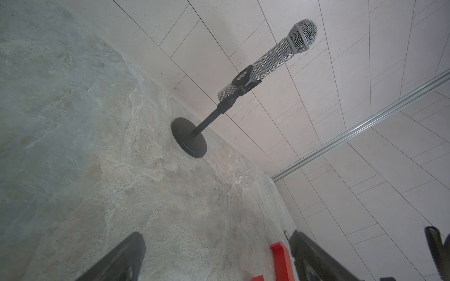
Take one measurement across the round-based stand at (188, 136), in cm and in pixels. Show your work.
Actual size ≈ 10.2 cm
Endpoints: (175, 119), (203, 156)
Apparent size = √((203 - 175)² + (156 - 119)²) = 46 px
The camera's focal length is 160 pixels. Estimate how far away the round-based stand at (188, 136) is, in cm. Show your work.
Depth = focal length × actual size / apparent size = 160 × 10.2 / 46 = 35.5 cm
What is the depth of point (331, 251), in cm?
67.0
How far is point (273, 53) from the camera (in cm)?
29.9
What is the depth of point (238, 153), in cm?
64.4
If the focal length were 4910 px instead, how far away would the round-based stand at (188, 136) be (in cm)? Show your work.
Depth = focal length × actual size / apparent size = 4910 × 10.2 / 46 = 1088.7 cm
